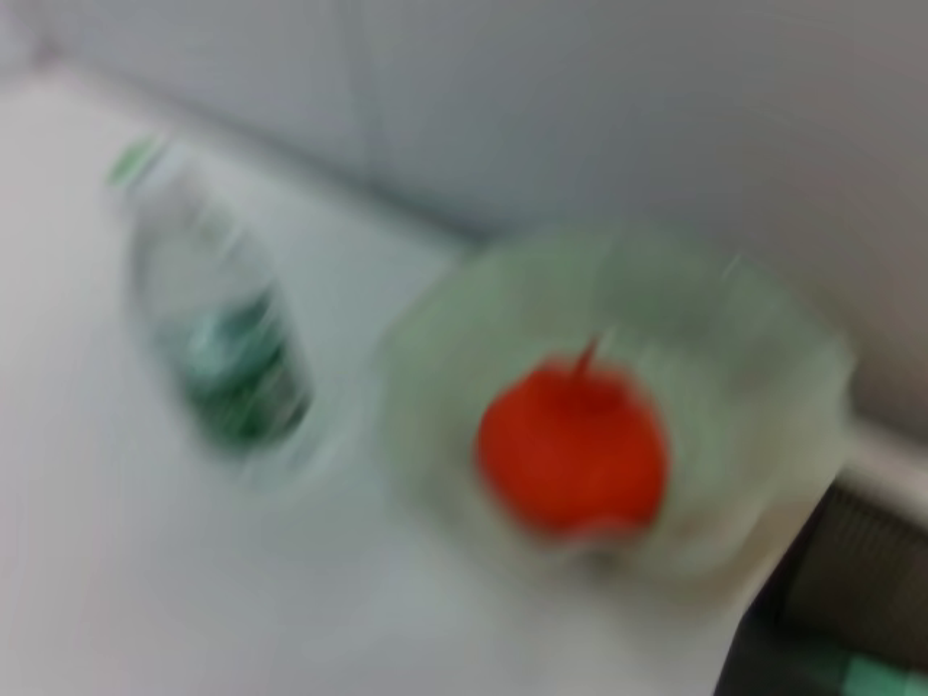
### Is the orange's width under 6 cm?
No.

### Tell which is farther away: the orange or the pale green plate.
The pale green plate.

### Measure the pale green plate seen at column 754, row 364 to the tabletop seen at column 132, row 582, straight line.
31.1 cm.

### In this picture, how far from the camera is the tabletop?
40.1 cm.

